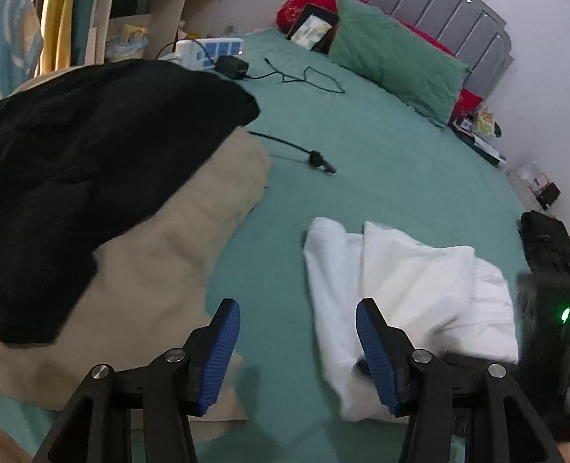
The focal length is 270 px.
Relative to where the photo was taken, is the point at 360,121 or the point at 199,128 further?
the point at 360,121

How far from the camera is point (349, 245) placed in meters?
0.267

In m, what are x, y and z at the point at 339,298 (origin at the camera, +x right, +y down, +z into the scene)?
(0.048, 0.059, 0.228)

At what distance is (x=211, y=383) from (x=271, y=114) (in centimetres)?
44.3

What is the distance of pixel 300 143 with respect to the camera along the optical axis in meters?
0.407

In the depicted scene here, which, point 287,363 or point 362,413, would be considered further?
point 287,363

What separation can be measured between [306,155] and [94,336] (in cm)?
35.7

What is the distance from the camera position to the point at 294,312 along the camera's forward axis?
22.4cm

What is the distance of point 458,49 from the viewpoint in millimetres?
1175

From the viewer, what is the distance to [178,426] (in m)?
0.048

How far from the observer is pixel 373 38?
87.6 centimetres

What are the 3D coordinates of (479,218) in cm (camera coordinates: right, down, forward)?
(47.0, -3.3, 52.7)

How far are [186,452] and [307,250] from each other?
23.4cm

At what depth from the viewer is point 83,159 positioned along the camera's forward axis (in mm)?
138

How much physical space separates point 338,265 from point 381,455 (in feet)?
0.612

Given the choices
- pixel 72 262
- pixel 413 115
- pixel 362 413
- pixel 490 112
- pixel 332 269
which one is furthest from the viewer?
pixel 490 112

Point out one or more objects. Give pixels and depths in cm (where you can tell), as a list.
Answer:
- green light [566, 313]
- large white garment [414, 280]
- green bed [388, 158]: 50.2 cm
- black garment [62, 176]
- power strip [210, 47]: 44.9 cm
- green pillow [397, 58]: 88.5 cm

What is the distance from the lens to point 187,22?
1291 millimetres
